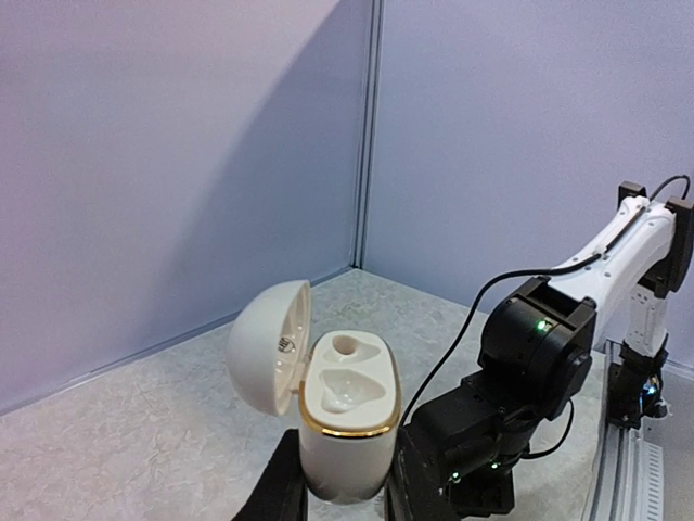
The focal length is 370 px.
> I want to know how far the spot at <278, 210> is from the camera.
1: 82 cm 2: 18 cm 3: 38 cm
1
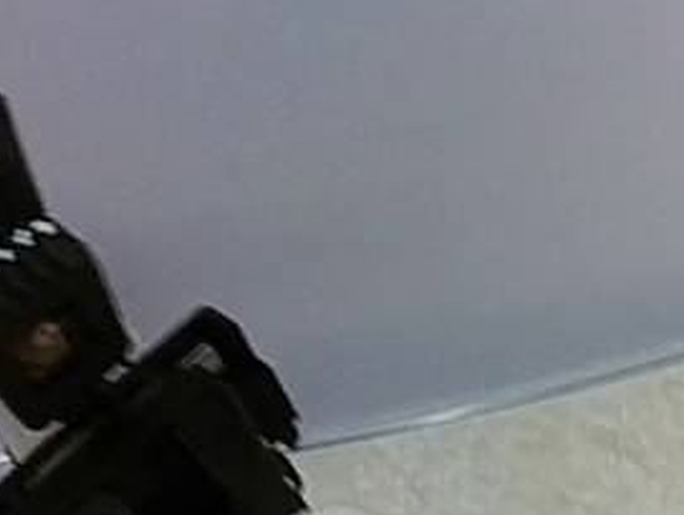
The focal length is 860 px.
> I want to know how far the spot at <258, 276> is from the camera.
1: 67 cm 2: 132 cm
1
